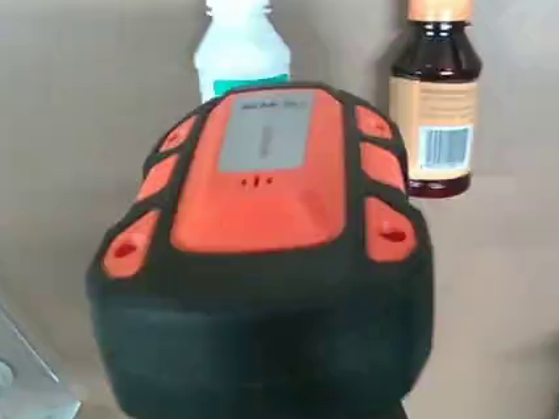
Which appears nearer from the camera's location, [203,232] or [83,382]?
[203,232]

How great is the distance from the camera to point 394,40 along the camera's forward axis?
260 millimetres

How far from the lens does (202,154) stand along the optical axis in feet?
0.36

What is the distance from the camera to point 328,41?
0.866ft

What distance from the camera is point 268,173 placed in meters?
0.10

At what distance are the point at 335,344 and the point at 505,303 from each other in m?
0.29

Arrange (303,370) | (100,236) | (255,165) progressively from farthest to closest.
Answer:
(100,236)
(255,165)
(303,370)

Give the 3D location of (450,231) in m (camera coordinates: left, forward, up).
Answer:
(-0.104, 0.303, -0.013)

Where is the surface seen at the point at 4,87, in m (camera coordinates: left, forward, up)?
(0.148, 0.294, 0.066)

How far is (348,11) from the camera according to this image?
25.7 centimetres

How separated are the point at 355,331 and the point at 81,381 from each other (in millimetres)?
371

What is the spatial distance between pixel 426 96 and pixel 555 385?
0.826 feet

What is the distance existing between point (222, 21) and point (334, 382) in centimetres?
19.8

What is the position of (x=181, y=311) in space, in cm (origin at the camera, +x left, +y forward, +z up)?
(1.4, 7.2, -1.4)

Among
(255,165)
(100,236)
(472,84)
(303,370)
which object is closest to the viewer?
(303,370)

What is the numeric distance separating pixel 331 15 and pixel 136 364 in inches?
8.78

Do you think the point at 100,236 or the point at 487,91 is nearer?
the point at 487,91

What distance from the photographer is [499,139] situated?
10.82 inches

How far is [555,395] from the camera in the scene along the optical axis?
350 millimetres

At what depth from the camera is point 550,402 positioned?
1.158 feet

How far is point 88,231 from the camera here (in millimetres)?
329

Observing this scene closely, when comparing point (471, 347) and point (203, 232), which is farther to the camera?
point (471, 347)

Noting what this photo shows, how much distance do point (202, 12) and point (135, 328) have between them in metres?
0.22
